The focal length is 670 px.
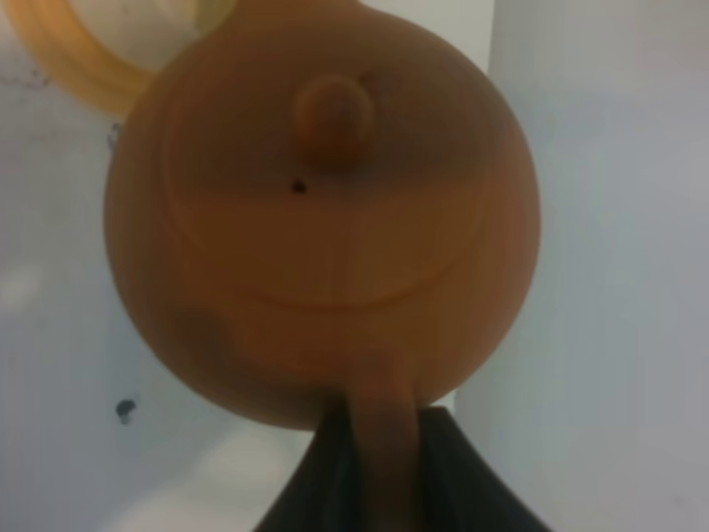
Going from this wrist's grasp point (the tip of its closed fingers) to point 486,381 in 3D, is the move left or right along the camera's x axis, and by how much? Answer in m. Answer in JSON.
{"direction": "right", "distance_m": 0.074}

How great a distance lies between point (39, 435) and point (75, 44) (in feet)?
0.33

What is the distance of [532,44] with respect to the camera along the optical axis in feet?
1.17

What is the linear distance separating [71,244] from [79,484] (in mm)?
68

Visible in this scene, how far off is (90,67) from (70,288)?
5.7 cm

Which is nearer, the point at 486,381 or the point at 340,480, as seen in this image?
the point at 340,480

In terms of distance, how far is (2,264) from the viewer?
165 millimetres

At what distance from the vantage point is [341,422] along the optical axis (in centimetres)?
10.8

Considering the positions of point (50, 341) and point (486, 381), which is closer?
point (50, 341)

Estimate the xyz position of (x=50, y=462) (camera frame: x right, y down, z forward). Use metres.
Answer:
(-0.082, 0.053, 0.183)

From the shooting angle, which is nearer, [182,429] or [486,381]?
[182,429]

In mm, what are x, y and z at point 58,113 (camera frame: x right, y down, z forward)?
(-74, -38, 170)

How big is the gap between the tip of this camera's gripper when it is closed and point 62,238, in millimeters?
103

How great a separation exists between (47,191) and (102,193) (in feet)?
0.05

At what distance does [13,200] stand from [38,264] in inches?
0.68

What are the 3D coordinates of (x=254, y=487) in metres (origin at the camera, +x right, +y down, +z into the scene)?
(-0.037, 0.081, 0.248)

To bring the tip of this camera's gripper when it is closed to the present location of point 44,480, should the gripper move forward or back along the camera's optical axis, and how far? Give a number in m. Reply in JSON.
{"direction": "forward", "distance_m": 0.062}

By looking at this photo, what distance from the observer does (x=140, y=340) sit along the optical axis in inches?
7.85

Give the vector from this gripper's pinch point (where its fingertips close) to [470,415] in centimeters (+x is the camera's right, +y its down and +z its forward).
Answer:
(6.3, 5.6, 27.1)

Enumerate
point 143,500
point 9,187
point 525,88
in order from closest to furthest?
1. point 9,187
2. point 143,500
3. point 525,88

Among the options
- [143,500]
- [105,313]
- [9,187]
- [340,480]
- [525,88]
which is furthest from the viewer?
[525,88]

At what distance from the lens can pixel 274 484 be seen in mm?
257

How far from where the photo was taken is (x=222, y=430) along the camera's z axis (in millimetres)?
231

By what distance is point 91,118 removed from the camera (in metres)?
0.18

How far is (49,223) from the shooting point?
0.565ft

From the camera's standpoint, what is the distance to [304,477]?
9.2 centimetres

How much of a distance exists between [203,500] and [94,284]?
0.09 metres
